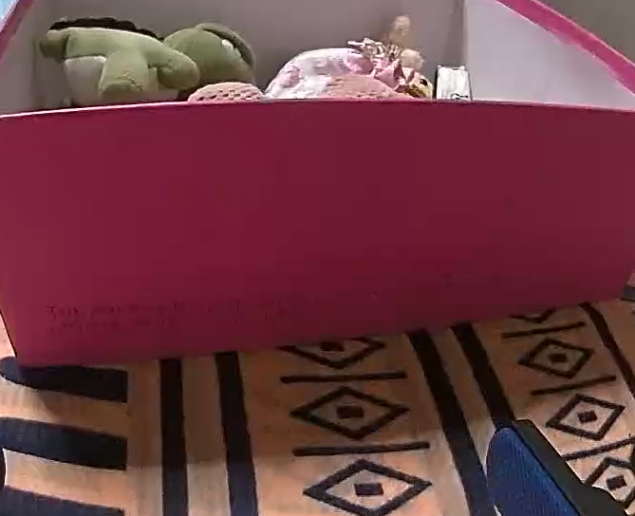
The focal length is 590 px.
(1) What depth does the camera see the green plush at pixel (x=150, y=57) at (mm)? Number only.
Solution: 275
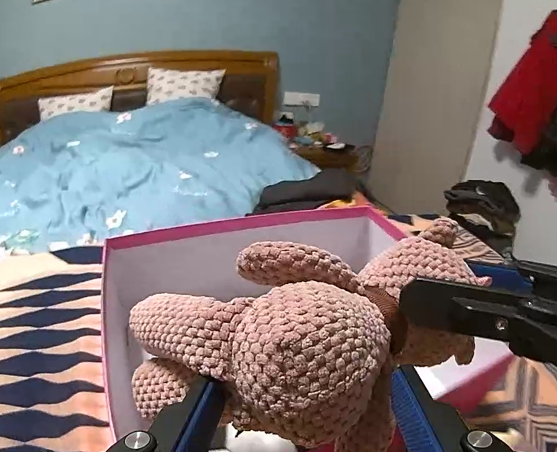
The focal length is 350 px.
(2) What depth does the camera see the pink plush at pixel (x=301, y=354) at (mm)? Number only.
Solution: 95
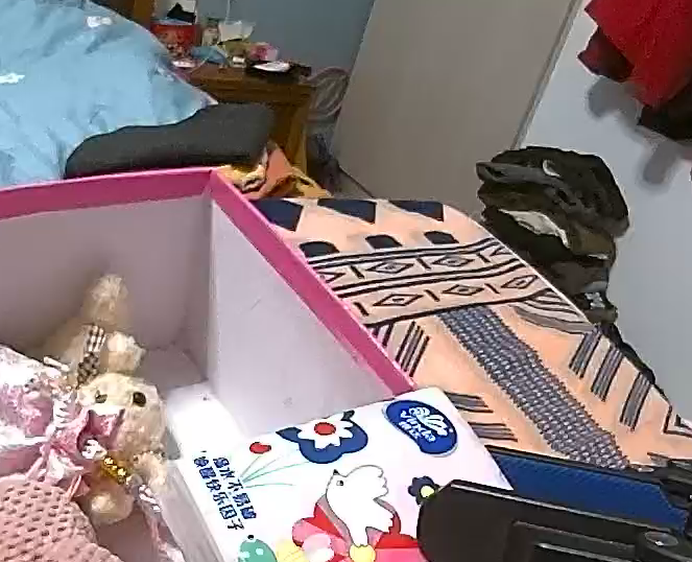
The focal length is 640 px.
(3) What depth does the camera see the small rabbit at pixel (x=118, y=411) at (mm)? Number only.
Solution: 217
